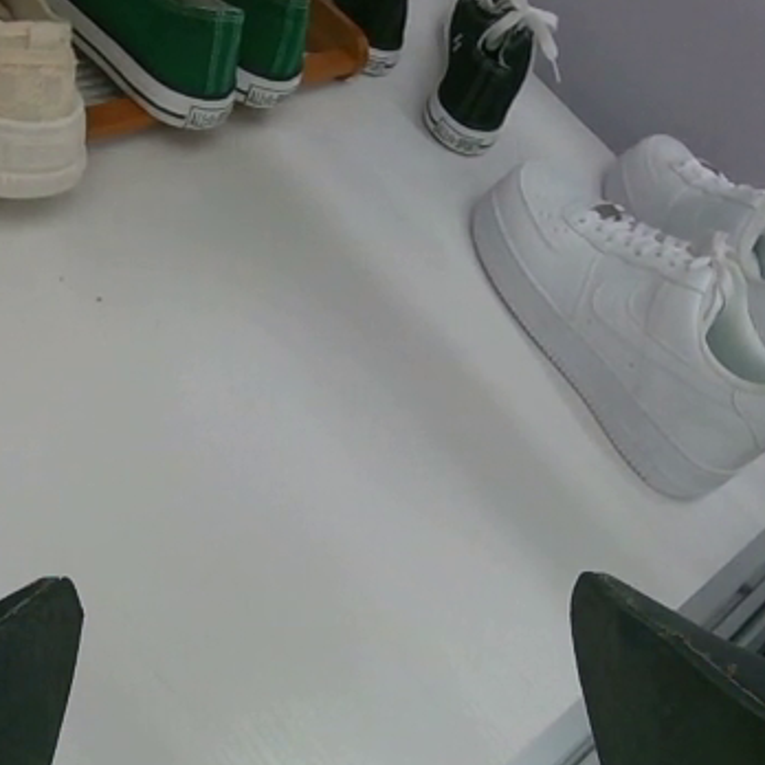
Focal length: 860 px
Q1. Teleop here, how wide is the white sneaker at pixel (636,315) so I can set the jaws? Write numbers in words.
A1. thirteen centimetres

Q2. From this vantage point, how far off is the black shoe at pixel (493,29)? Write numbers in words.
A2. sixty-nine centimetres

